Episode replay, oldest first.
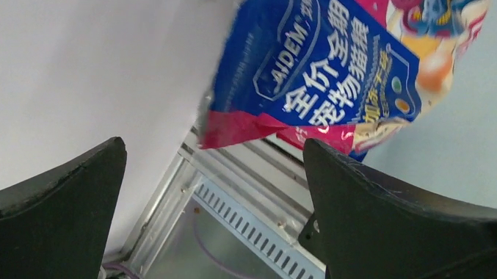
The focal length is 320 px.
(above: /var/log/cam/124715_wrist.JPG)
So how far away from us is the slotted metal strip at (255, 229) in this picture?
I'd estimate 42.0 centimetres.
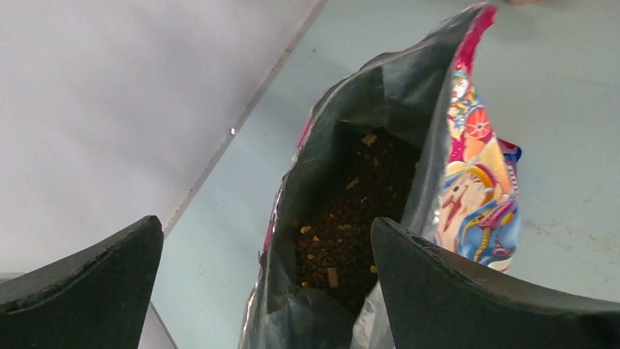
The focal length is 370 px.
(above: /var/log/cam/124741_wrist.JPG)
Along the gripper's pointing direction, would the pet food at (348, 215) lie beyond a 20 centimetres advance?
no
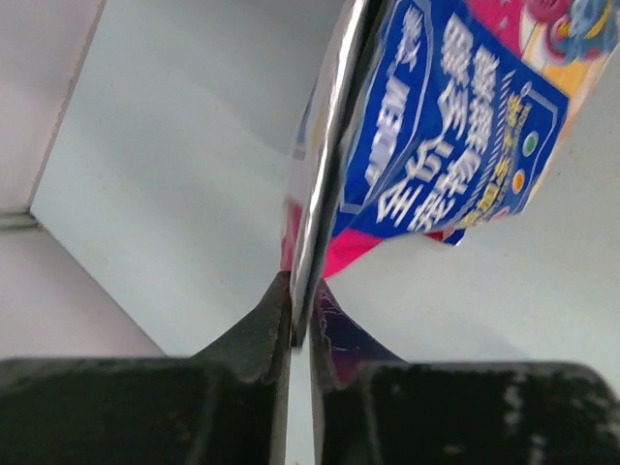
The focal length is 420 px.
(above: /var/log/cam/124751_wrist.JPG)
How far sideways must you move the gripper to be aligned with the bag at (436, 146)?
It comes to 5.1 centimetres to the right.
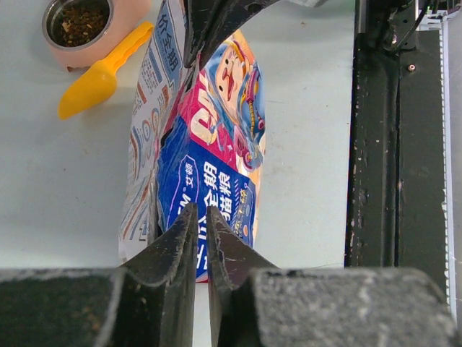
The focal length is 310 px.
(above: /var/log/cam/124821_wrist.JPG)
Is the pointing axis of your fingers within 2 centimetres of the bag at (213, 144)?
no
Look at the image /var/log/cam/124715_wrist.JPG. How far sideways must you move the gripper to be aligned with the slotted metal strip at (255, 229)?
Around 5.6 centimetres to the right.
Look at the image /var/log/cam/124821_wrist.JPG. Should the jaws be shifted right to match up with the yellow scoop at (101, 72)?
no
